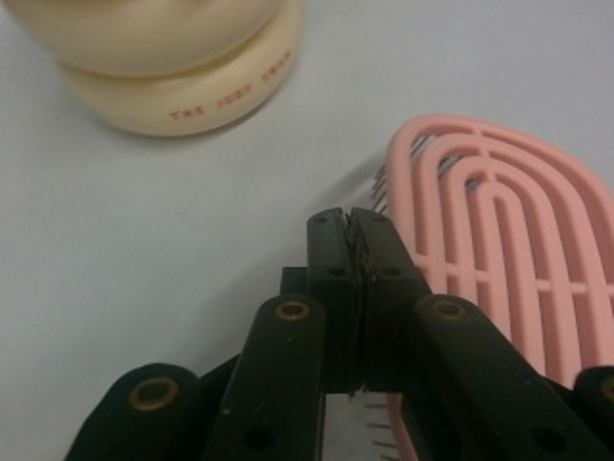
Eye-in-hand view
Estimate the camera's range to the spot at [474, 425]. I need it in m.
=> 0.050 meters
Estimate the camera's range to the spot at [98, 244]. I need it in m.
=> 0.153 meters
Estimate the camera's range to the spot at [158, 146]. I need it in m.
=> 0.170 meters
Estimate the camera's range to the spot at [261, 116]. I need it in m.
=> 0.174 meters
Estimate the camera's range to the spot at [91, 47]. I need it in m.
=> 0.125 meters
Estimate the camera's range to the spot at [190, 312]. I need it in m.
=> 0.142 meters
